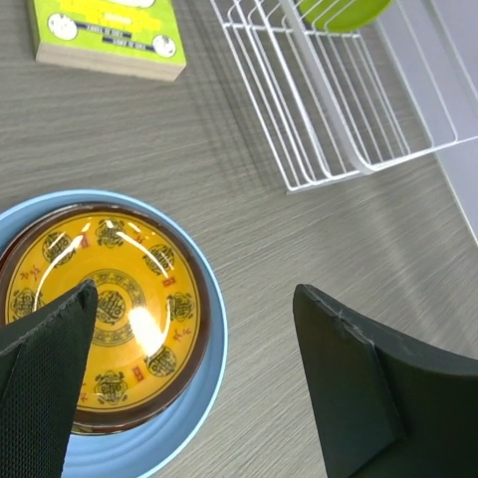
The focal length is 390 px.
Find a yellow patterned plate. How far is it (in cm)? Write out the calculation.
Pixel: (153, 314)
Edges: (32, 226), (179, 394)
Span in the image = √((179 − 32)² + (394 − 226)²) = 223 px
Real span ≈ 15.1 cm
Depth = focal length × real span / span in the image = 390 × 15.1 / 223 = 26.4 cm
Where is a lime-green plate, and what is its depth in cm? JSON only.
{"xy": [329, 15], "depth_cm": 52.0}
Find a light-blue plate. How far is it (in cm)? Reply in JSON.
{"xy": [131, 453], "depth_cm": 25.9}
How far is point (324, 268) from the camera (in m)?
0.428
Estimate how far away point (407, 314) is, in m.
0.486
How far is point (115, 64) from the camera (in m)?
0.341
